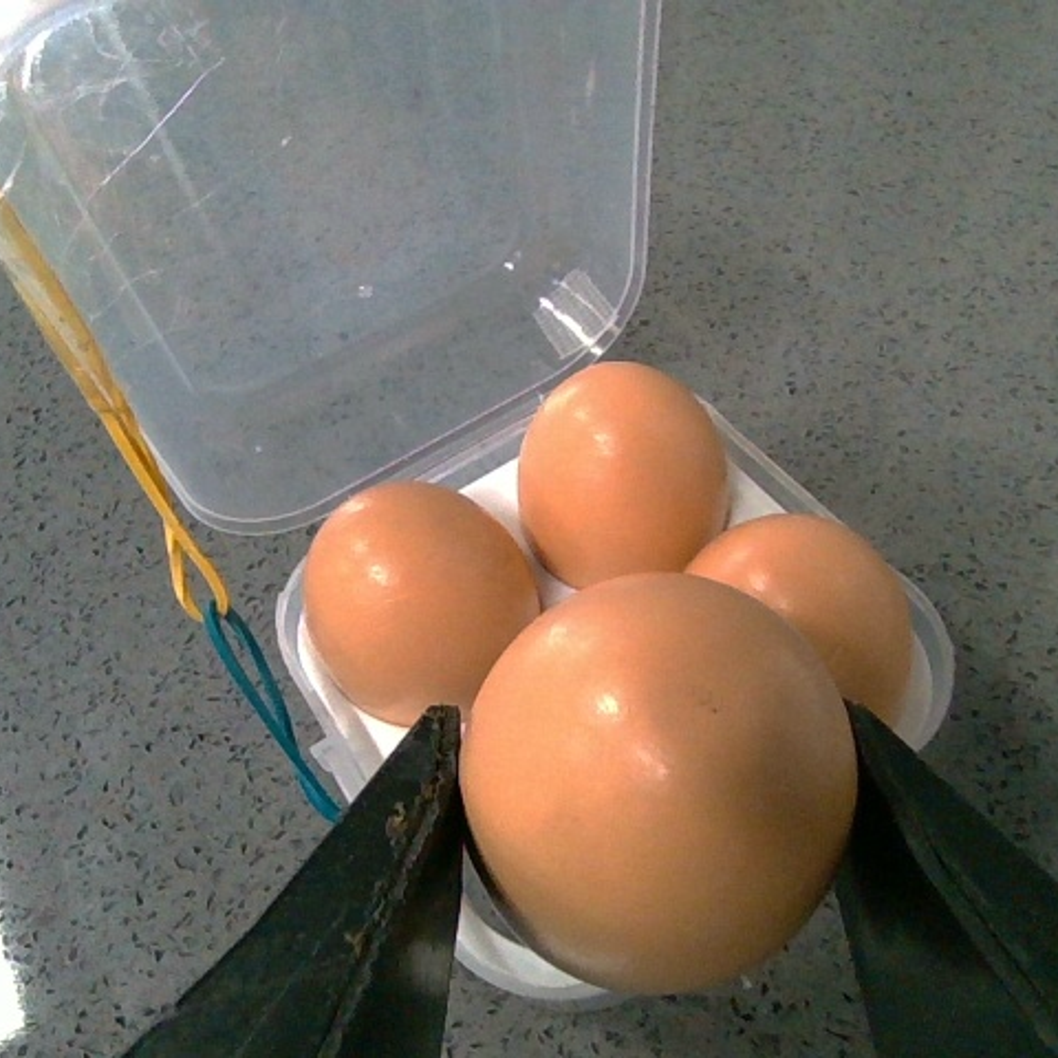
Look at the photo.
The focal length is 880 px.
> Any idea how wide the egg at 660,779 is in meters?
0.039 m
> Find the distance between the egg at 660,779 and the camera. Report lengths in meters.
0.076 m
